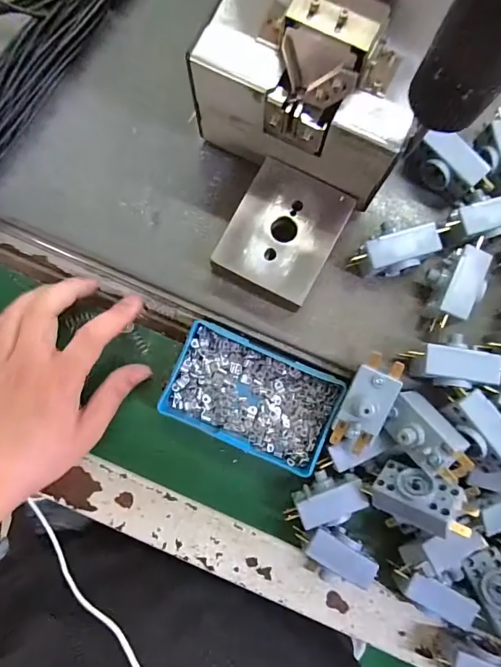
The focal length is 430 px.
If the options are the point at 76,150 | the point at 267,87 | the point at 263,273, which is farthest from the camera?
the point at 76,150

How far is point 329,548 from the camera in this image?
0.28 m

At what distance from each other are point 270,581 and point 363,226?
0.26 m

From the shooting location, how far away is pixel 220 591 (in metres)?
0.29

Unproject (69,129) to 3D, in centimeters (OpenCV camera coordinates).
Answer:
(-12.9, -14.5, 30.4)

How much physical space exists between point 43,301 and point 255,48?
19.8cm

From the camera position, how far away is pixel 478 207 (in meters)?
0.28

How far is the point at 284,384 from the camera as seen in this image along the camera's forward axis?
0.31m

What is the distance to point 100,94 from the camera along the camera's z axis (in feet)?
1.02

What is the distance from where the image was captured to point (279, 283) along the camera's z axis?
273 mm

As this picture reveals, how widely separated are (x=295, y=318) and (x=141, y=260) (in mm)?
116

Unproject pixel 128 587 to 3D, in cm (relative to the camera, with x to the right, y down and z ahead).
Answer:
(-8.1, 16.8, 28.3)

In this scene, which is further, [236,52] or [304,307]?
[304,307]

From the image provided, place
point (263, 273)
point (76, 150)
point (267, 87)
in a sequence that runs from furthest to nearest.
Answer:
point (76, 150)
point (263, 273)
point (267, 87)

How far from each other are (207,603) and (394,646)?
13.8cm

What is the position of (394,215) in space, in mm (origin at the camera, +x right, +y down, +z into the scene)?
(102, -84, 304)

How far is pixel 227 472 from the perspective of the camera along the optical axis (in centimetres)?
32.7

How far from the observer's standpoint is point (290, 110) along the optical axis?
0.23 m

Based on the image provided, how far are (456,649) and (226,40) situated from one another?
393 mm

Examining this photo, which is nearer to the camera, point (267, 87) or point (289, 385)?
point (267, 87)

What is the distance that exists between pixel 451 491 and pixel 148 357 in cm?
22.1

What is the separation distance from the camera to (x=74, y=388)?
0.28 meters

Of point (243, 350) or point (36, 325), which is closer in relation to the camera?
point (36, 325)
